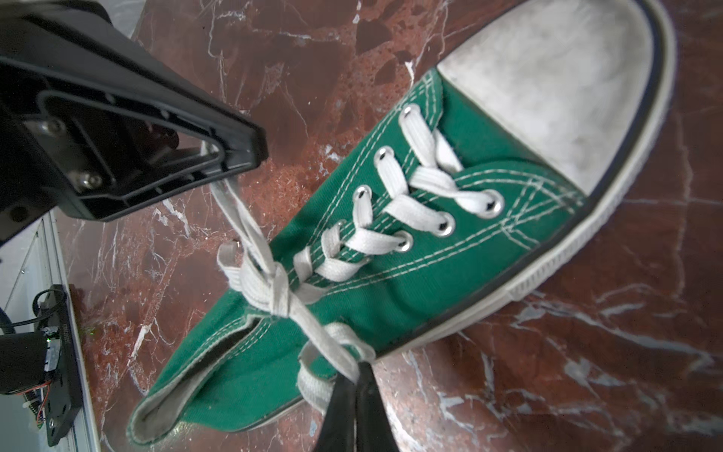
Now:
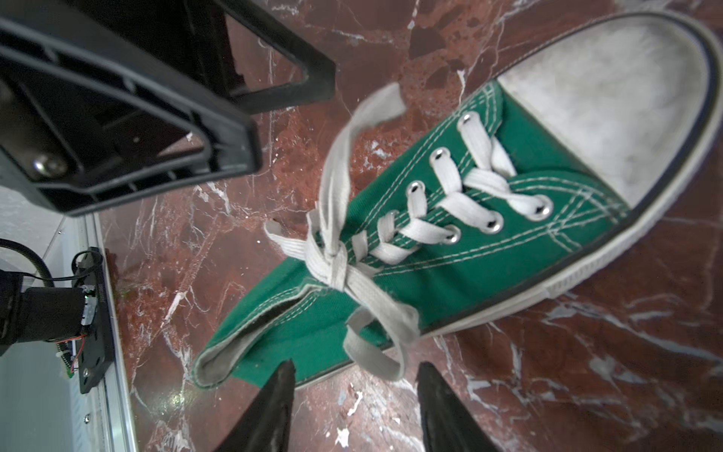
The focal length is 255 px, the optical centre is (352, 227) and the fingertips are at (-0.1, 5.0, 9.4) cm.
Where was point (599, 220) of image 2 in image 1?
[555, 212]
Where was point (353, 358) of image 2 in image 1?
[303, 393]
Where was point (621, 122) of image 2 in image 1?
[566, 101]
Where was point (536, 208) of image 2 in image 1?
[486, 205]
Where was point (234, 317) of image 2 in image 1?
[179, 356]
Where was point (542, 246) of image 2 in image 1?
[497, 245]
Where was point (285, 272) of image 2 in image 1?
[231, 300]
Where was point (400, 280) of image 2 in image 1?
[354, 296]
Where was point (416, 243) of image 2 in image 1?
[364, 256]
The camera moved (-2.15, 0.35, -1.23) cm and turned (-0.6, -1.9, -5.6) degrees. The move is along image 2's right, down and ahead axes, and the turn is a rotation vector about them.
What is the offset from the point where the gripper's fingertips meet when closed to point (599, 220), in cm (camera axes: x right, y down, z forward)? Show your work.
In image 1: (555, 212)
Lens distortion: small
Corrected for the turn = (555, 212) rotated by (0.6, 1.9, 5.6) degrees = (570, 230)
Parallax in x = 570 - 599 = -29 px
Pixels from centre = 570 - 352 = 218 px
Depth = (focal length * move right - pixels from centre * move ahead) / parallax = (255 * (-2.15) - 218 * (-1.23)) / (-29) = (-548.25 - (-268.14)) / (-29) = -280.11 / (-29) = 9.7 cm
Right of the camera = (x - centre x) * depth / focal length = (599 - 352) * 9.7 / 255 = 9.4 cm
Down from the camera = (y - centre y) * depth / focal length = (220 - 227) * 9.7 / 255 = -0.3 cm
Offset = (right, down, depth) - fingertips = (9.4, -0.3, 9.7) - (-0.1, 5.0, 9.4) = (9.5, -5.3, 0.3) cm
Between the fingers? no
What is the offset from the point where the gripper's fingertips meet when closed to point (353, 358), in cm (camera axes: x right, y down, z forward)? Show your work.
In image 1: (303, 393)
Lens distortion: small
Corrected for the turn = (303, 393) rotated by (0.6, 1.9, 5.6) degrees = (296, 383)
Parallax in x = 296 - 353 = -57 px
Pixels from centre = 296 - 352 = -56 px
Depth = (focal length * move right - pixels from centre * move ahead) / parallax = (255 * (-2.15) - (-56) * (-1.23)) / (-57) = (-548.25 - 68.88) / (-57) = -617.13 / (-57) = 10.8 cm
Right of the camera: about 0.0 cm
Down from the camera: about 5.2 cm
Offset = (right, down, depth) - fingertips = (0.0, 5.2, 10.8) - (-0.1, 5.0, 9.4) = (0.1, 0.2, 1.4) cm
Between the fingers? maybe
